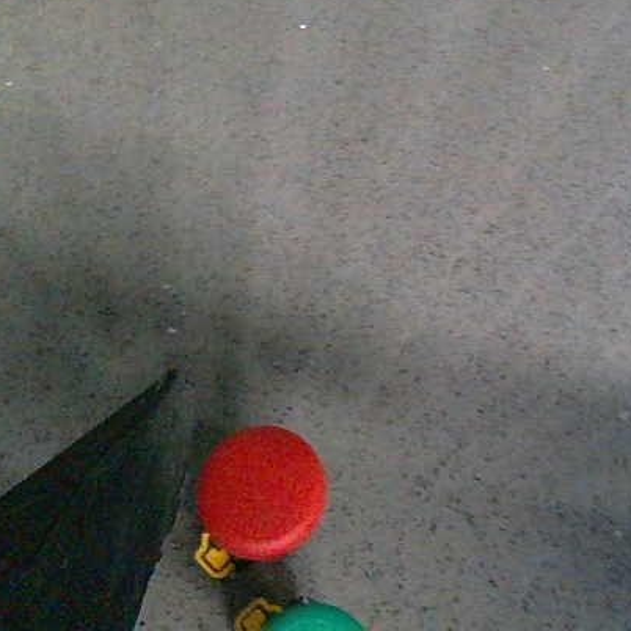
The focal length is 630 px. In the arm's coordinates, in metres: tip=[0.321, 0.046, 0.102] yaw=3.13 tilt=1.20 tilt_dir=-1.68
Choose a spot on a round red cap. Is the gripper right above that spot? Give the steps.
Round red cap: at (262, 485)
Spot straight below the gripper: (293, 593)
Gap right in the image ≈ -0.021 m
Gap up in the image ≈ 0.015 m
Image right, in the arm's axes = (cos(yaw), sin(yaw)) = (cos(3.13), sin(3.13)) = (-1.000, 0.012)
Image up, in the arm's axes = (-sin(yaw), cos(yaw)) = (-0.012, -1.000)
Move = gap right × image right + gap up × image up = -0.021 × (-1.000, 0.012) + 0.015 × (-0.012, -1.000) = (0.021, -0.015) m
New position = tip + move = (0.321, 0.046) + (0.021, -0.015) = (0.342, 0.031) m
Distance to move = √(0.021² + (-0.015)²) = 0.026 m
Lined up (within 0.02 m)? 0.026 ≥ 0.02, so no
